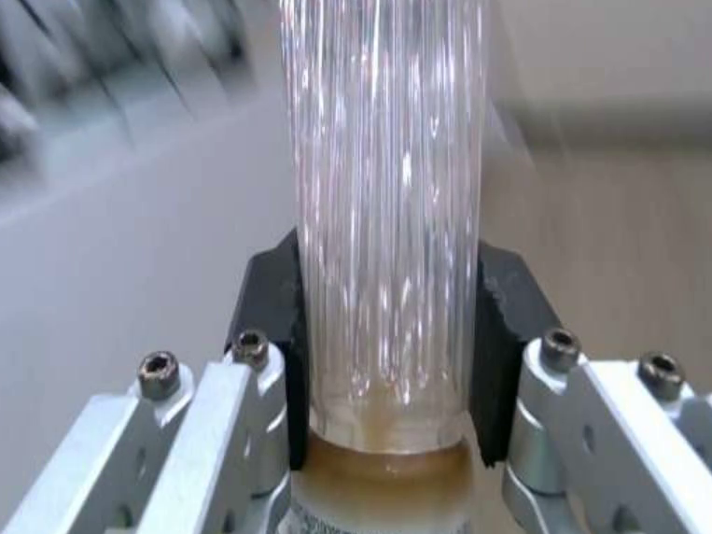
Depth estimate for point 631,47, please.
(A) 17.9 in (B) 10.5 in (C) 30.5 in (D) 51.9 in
(D)
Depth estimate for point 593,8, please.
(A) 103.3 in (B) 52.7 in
(B)
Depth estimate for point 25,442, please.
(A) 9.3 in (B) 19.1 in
(B)
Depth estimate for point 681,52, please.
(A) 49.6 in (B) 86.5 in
(A)
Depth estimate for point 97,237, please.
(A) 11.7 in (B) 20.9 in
(B)
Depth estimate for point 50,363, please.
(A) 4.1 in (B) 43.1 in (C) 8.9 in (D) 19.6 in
(D)
